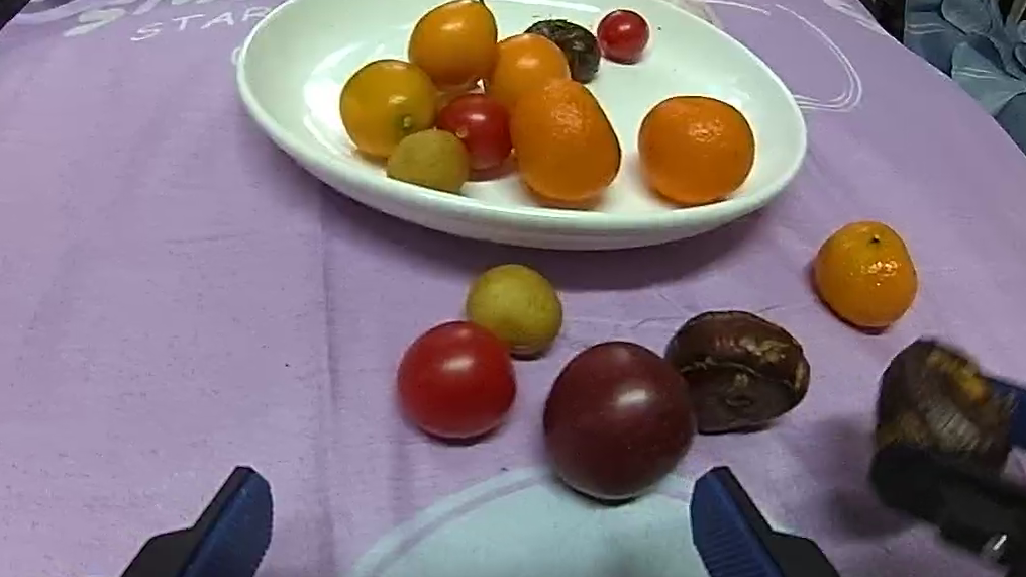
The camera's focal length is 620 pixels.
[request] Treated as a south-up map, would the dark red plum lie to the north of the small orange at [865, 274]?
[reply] yes
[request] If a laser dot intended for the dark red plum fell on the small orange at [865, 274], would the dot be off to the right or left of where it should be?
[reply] right
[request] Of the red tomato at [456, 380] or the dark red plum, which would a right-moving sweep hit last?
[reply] the dark red plum
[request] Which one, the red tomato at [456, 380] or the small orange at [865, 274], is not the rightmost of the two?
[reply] the red tomato
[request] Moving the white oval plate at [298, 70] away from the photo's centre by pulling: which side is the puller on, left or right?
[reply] left
